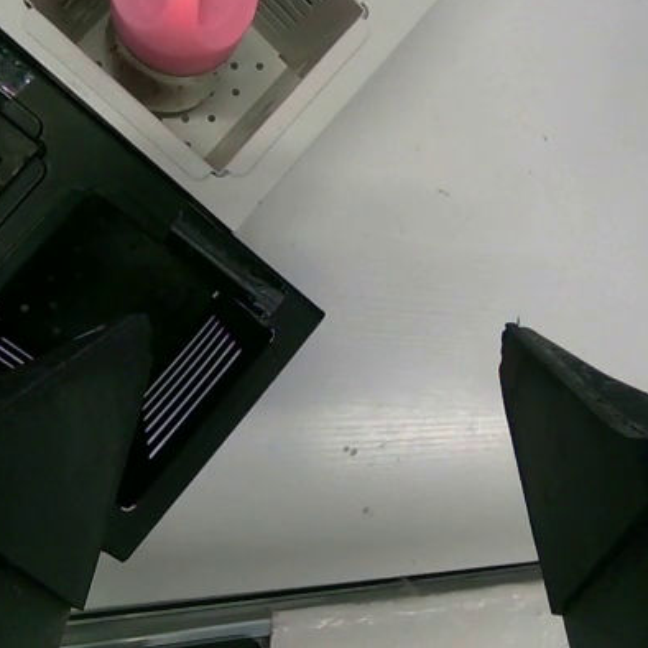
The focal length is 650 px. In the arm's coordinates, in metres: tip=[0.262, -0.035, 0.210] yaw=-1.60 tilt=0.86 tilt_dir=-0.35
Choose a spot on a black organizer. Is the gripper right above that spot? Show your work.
Black organizer: pixel (81, 239)
Going straight down, the gripper lands at: (256, 296)
Gap right in the picture ≈ -0.057 m
Gap up in the picture ≈ 0.014 m
Picture right, in the arm's axes = (cos(yaw), sin(yaw)) = (cos(-1.60), sin(-1.60)) = (-0.029, -1.000)
Picture up, in the arm's axes = (-sin(yaw), cos(yaw)) = (1.000, -0.029)
Move = gap right × picture right + gap up × picture up = -0.057 × (-0.029, -1.000) + 0.014 × (1.000, -0.029) = (0.016, 0.057) m
Target = tip + move = (0.262, -0.035) + (0.016, 0.057) = (0.278, 0.022) m
Length of the move = √(0.016² + 0.057²) = 0.059 m
Lined up (within 0.02 m)? 0.059 ≥ 0.02, so no
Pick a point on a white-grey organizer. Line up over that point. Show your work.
White-grey organizer: pixel (337, 9)
Going straight down, the gripper lands at: (256, 296)
Gap right in the picture ≈ 0.031 m
Gap up in the picture ≈ 0.099 m
Picture right, in the arm's axes = (cos(yaw), sin(yaw)) = (cos(-1.60), sin(-1.60)) = (-0.029, -1.000)
Picture up, in the arm's axes = (-sin(yaw), cos(yaw)) = (1.000, -0.029)
Move = gap right × picture right + gap up × picture up = 0.031 × (-0.029, -1.000) + 0.099 × (1.000, -0.029) = (0.098, -0.034) m
Target = tip + move = (0.262, -0.035) + (0.098, -0.034) = (0.360, -0.069) m
Length of the move = √(0.098² + (-0.034)²) = 0.104 m
Lined up before moving (within 0.02 m)? 0.104 ≥ 0.02, so no
